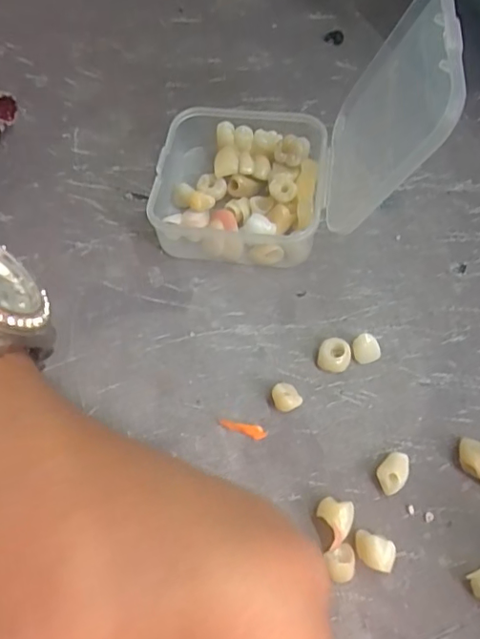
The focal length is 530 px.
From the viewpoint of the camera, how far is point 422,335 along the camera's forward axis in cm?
16.3

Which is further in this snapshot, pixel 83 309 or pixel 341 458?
pixel 83 309

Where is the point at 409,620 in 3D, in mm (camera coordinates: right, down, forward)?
(41, 72, 130)

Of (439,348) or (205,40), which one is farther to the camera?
(205,40)

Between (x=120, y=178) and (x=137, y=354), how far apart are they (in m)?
0.073

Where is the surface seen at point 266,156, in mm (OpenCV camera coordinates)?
(9, -57, 186)

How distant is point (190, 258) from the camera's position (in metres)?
0.180

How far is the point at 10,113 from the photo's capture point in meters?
0.204

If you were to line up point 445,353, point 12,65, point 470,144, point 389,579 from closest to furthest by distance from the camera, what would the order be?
point 389,579
point 445,353
point 470,144
point 12,65

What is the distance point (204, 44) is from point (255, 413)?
0.168 meters

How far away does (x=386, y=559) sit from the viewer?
12.9cm

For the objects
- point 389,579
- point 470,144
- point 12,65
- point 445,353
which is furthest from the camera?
point 12,65

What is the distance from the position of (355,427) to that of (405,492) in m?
0.021

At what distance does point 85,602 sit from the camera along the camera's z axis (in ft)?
0.255

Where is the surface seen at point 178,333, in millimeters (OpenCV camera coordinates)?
(-19, 4, 167)

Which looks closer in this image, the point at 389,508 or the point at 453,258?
the point at 389,508

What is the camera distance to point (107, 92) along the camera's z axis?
0.220 meters

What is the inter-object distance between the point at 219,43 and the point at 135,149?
66 mm

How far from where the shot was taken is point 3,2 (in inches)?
10.12

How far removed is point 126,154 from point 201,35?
0.074 m

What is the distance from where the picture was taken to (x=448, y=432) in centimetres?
14.9

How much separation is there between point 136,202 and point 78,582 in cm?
14.0

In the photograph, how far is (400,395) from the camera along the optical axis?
0.155 metres
